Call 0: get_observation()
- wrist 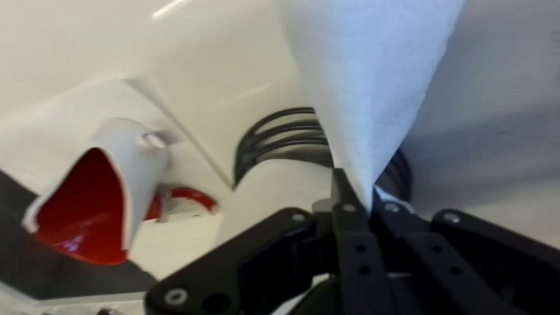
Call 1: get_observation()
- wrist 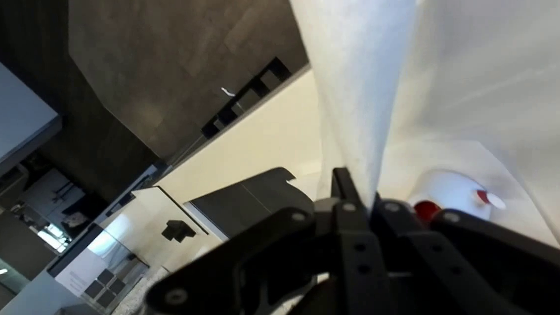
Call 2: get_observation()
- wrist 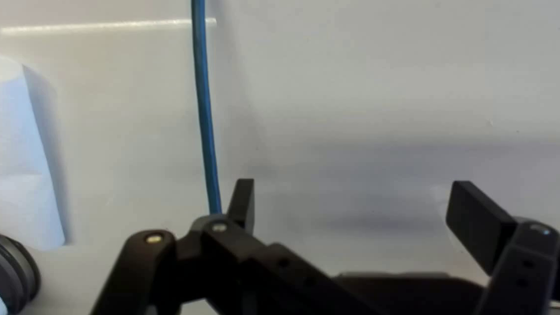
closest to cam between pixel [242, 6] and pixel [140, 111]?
pixel [242, 6]
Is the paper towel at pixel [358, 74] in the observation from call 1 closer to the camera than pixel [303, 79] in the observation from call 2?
Yep.
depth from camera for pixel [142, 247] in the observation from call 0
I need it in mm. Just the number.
534
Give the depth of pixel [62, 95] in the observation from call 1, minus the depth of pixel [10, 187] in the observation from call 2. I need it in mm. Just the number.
3124
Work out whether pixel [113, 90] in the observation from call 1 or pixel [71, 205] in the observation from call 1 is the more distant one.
pixel [71, 205] in the observation from call 1
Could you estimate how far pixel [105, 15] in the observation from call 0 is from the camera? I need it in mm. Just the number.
268
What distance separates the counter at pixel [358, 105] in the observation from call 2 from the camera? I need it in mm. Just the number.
275
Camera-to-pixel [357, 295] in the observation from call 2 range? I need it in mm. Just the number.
78
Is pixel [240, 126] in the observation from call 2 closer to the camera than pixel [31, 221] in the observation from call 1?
Yep.
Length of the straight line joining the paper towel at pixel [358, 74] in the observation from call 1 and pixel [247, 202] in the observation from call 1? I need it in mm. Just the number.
568
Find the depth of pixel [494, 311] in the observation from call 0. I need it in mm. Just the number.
72
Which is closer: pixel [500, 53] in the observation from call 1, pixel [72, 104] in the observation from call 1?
pixel [500, 53] in the observation from call 1
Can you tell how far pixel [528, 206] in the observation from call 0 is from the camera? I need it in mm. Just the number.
316
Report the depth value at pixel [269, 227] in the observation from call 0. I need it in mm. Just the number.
114
